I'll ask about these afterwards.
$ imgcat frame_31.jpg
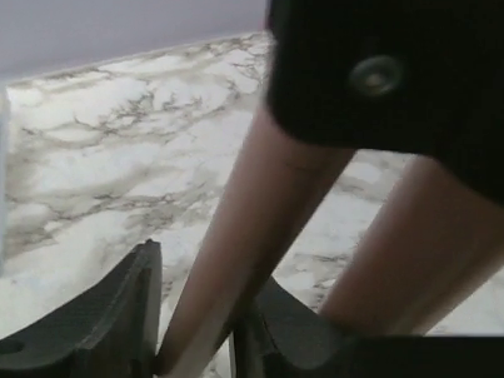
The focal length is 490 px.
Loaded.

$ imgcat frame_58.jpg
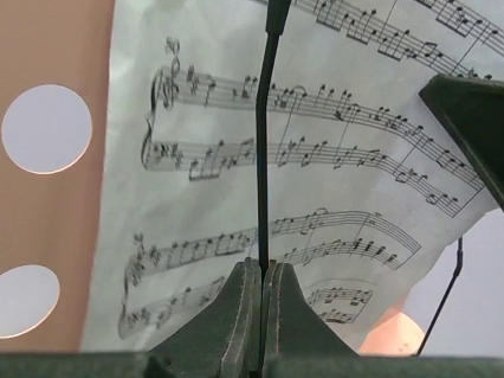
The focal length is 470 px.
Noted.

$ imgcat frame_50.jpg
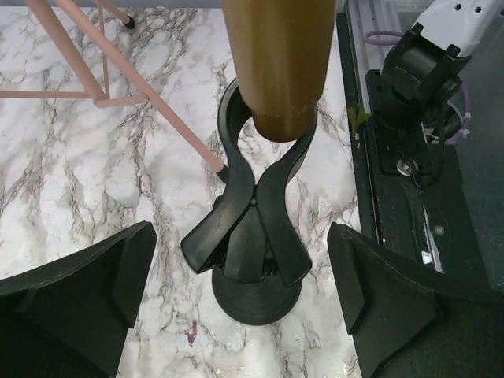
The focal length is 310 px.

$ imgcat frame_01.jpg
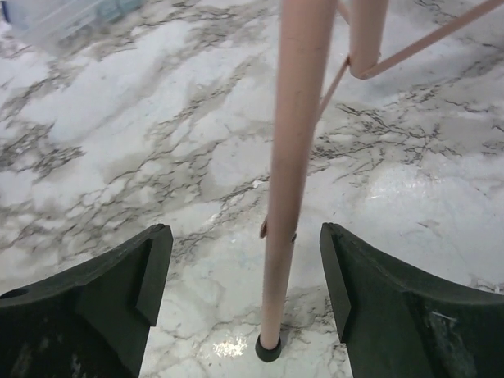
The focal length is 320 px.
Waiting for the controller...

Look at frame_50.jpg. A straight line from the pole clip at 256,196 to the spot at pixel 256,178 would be 31.7 cm long.
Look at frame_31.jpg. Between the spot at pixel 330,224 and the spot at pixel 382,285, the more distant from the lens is the spot at pixel 330,224.
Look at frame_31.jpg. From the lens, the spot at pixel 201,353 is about 11.5 cm away.
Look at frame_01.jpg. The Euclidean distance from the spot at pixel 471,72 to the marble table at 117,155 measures 31.6 cm.
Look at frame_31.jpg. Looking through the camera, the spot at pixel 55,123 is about 48.9 cm away.
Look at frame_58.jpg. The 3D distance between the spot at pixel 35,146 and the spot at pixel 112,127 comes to 2.0 cm.
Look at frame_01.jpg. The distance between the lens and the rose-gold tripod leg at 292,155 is 10.1 cm.
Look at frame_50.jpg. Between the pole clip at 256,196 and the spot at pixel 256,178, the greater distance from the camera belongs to the spot at pixel 256,178.
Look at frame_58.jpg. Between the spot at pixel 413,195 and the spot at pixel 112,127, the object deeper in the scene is the spot at pixel 413,195.
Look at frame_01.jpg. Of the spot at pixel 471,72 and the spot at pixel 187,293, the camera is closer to the spot at pixel 471,72.
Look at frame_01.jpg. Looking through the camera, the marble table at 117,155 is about 32.1 cm away.
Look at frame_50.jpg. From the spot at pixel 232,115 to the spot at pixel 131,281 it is 8.3 cm.
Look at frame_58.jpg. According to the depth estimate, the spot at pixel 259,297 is 11.0 cm from the camera.
